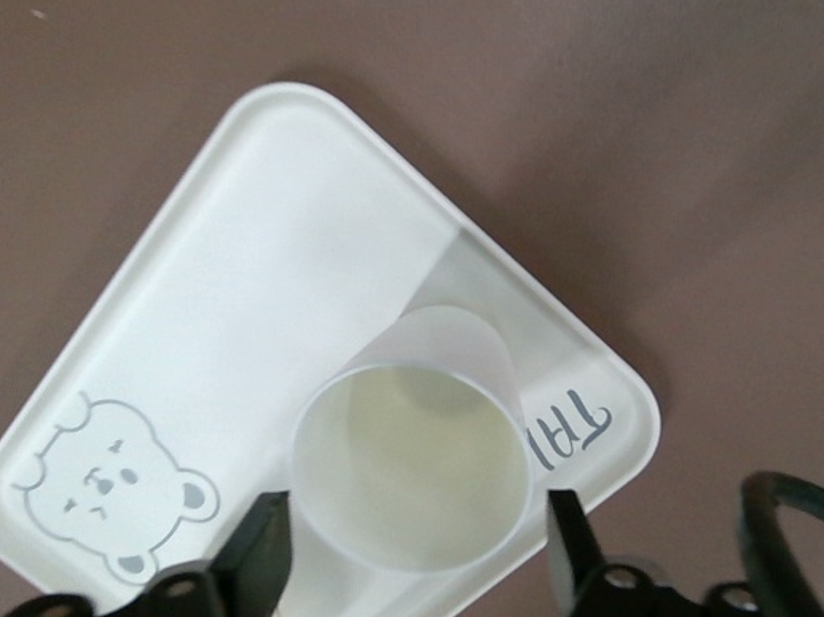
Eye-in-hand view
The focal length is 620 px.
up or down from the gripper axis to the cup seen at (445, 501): Down
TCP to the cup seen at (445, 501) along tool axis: 5.2 cm
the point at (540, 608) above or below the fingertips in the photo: Below
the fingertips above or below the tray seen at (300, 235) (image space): Below
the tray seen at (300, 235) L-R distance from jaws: Left: 5.4 cm
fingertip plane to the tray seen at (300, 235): 10.3 cm
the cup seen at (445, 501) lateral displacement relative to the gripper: Right: 0.7 cm
